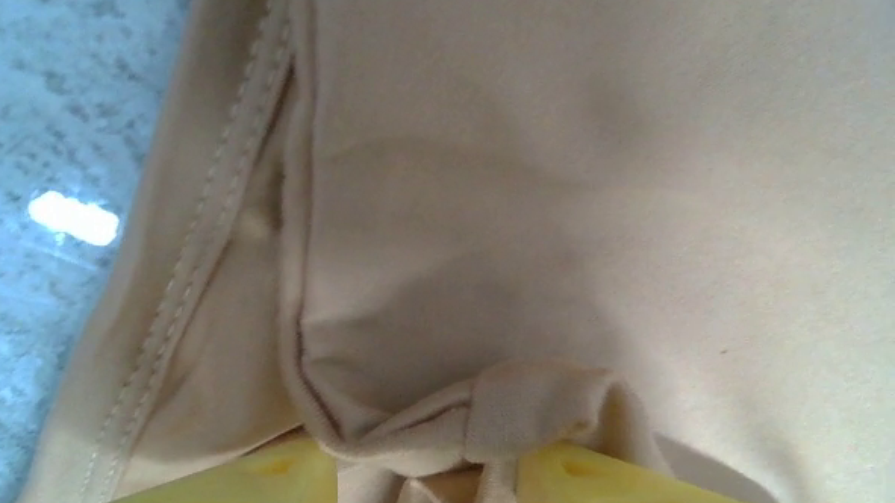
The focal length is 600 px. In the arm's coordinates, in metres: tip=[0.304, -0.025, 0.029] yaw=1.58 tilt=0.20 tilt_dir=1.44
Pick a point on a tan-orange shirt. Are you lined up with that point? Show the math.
Tan-orange shirt: pixel (562, 111)
Where the gripper would land: (425, 466)
Gap right in the picture ~ 0.022 m
Gap up in the picture ~ 0.052 m
Picture right, in the arm's axes = (cos(yaw), sin(yaw)) = (cos(1.58), sin(1.58)) = (-0.009, 1.000)
Picture up, in the arm's axes = (-sin(yaw), cos(yaw)) = (-1.000, -0.009)
Move = gap right * picture right + gap up * picture up = 0.022 * (-0.009, 1.000) + 0.052 * (-1.000, -0.009) = (-0.052, 0.022) m
Goal = tip + move = (0.304, -0.025) + (-0.052, 0.022) = (0.252, -0.003) m
Length of the move = sqrt((-0.052)**2 + 0.022**2) = 0.056 m
Lined up (within 0.02 m)? 0.056 >= 0.02, so no
